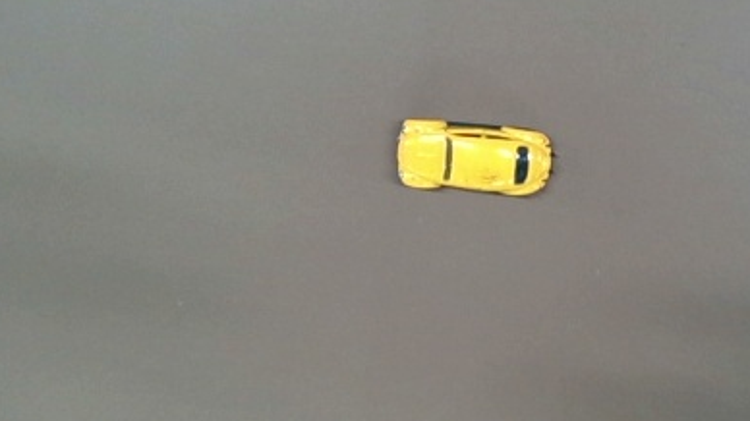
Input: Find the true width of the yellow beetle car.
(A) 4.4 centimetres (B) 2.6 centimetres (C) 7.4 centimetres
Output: A
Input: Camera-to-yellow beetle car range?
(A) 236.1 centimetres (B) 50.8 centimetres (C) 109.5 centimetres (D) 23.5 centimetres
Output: B
